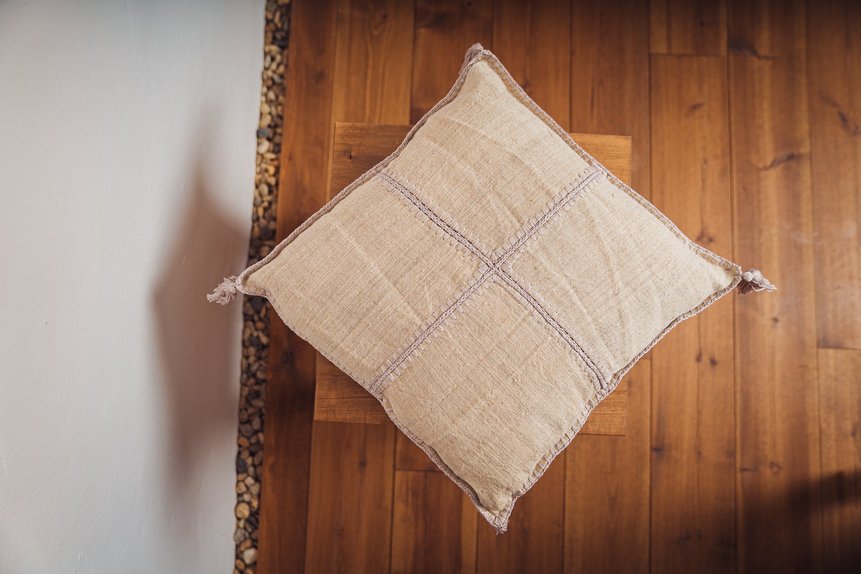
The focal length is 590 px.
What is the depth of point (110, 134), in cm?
75.2
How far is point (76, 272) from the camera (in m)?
0.704
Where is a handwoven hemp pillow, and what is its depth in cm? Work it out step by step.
Position in the image: (489, 286)
Opposite edges: (226, 281), (769, 286)
Apparent span = sqrt((769 - 226)^2 + (286 - 281)^2) = 543 px
Actual span ≈ 70.0 cm
Distance = focal length * actual span / apparent span = 590 * 70.0 / 543 = 76.1 cm
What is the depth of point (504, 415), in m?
0.728
